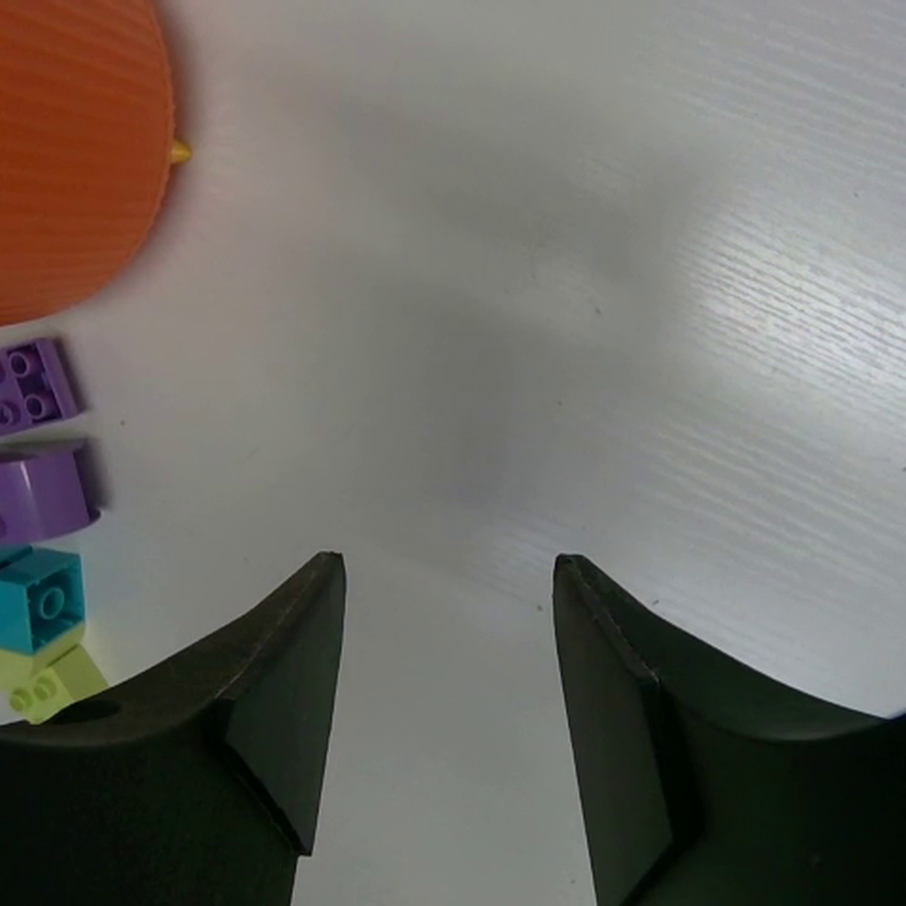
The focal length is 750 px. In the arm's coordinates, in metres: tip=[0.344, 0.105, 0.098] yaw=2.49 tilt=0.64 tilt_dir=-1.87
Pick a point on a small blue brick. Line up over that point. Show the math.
Small blue brick: at (34, 595)
Spot straight below the gripper: (532, 443)
Gap right in the picture ≈ -0.198 m
Gap up in the picture ≈ -0.069 m
Picture right, in the arm's axes = (cos(yaw), sin(yaw)) = (cos(2.49), sin(2.49)) = (-0.795, 0.606)
Picture up, in the arm's axes = (-sin(yaw), cos(yaw)) = (-0.606, -0.795)
Move = gap right · picture right + gap up · picture up = -0.198 · (-0.795, 0.606) + (-0.069) · (-0.606, -0.795) = (0.199, -0.065) m
Goal = tip + move = (0.344, 0.105) + (0.199, -0.065) = (0.543, 0.040) m
Length of the move = √(0.199² + (-0.065)²) = 0.209 m
Lined up already (within 0.02 m)? 0.209 ≥ 0.02, so no
